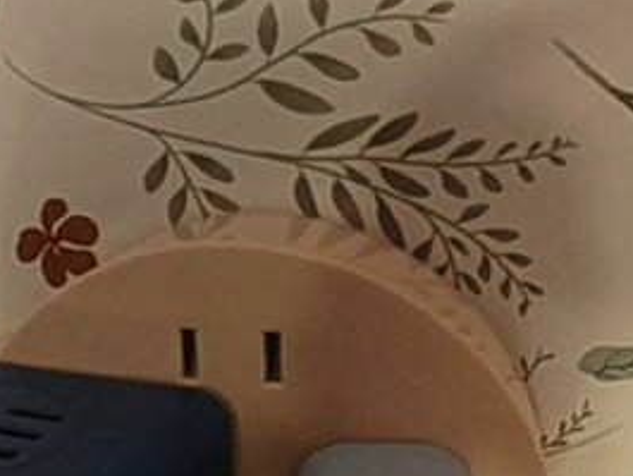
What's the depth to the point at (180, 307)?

Its depth is about 11.8 centimetres.

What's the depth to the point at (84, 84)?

Its depth is about 14.5 centimetres.

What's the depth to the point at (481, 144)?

Its depth is about 13.7 centimetres.

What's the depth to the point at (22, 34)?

Its depth is about 14.6 centimetres.

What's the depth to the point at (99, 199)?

Its depth is about 14.8 centimetres.

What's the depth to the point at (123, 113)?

Its depth is about 14.5 centimetres.

